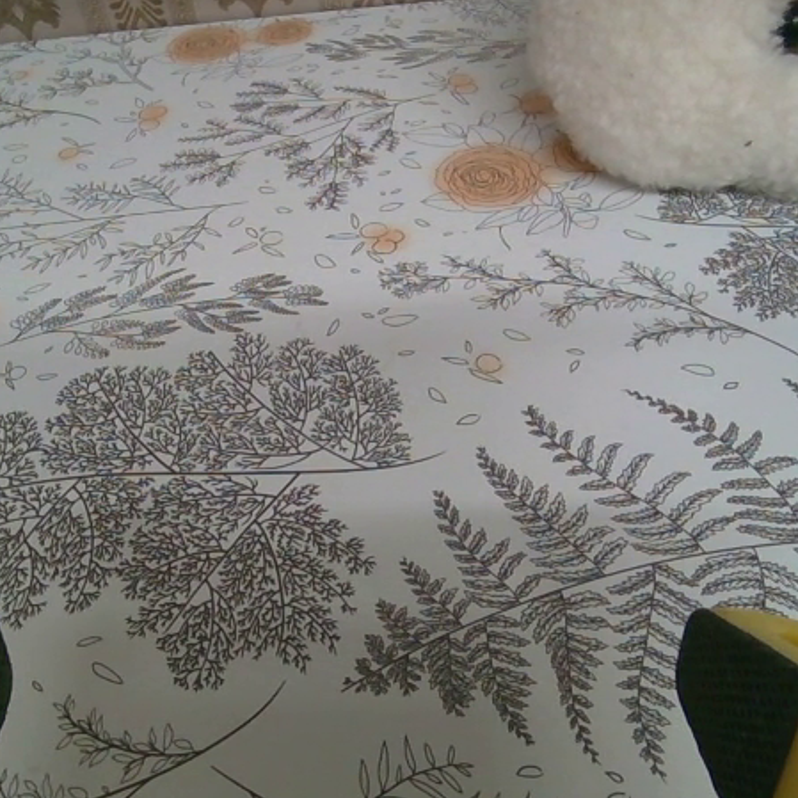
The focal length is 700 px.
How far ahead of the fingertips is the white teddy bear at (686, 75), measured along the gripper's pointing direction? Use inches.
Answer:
6.0
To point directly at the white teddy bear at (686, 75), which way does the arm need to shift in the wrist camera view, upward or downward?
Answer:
up
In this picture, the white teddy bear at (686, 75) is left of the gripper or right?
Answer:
right
